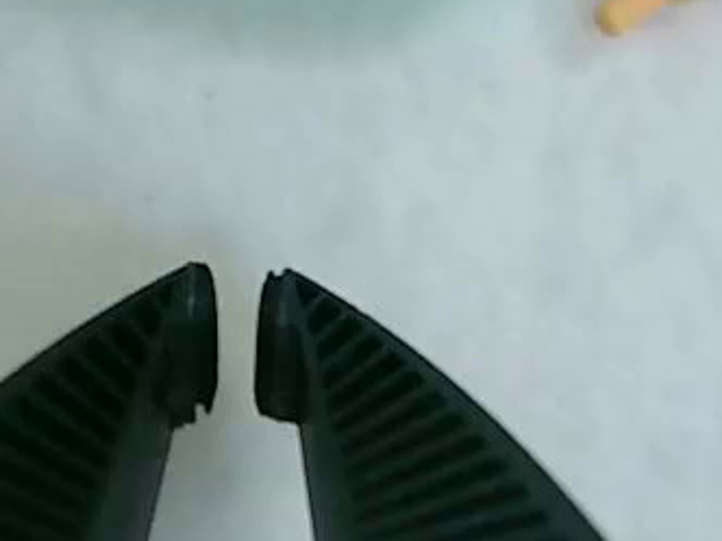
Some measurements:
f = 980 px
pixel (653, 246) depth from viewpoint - 175 millimeters
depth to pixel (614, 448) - 175 millimeters
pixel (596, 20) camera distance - 171 millimeters
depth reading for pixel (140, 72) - 161 millimeters
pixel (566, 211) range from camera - 172 millimeters
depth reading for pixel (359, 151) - 167 millimeters
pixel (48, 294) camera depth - 160 millimeters
